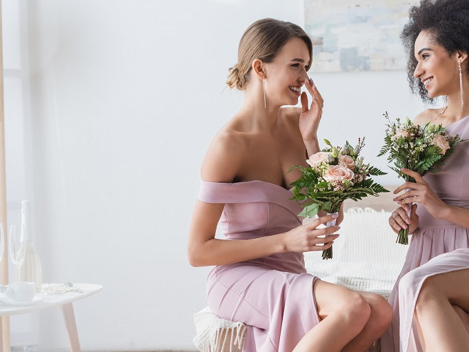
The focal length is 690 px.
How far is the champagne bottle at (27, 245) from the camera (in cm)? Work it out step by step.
Opposite edges: (29, 201), (37, 291)
Real span ≈ 31.8 cm
Span in the image = √((37 − 29)² + (291 − 201)²) = 90 px
Distance from the camera = focal length × real span ÷ span in the image = 690 × 31.8 ÷ 90 = 243.8 cm
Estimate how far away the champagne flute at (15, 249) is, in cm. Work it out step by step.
Opposite edges: (14, 225), (16, 281)
Real span ≈ 19.5 cm
Span in the image = √((16 − 14)² + (281 − 225)²) = 56 px
Distance from the camera = focal length × real span ÷ span in the image = 690 × 19.5 ÷ 56 = 240.3 cm
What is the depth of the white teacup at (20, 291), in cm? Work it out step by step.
Opposite edges: (5, 291), (36, 291)
Real span ≈ 10.4 cm
Span in the image = 36 − 5 = 31 px
Distance from the camera = focal length × real span ÷ span in the image = 690 × 10.4 ÷ 31 = 231.5 cm
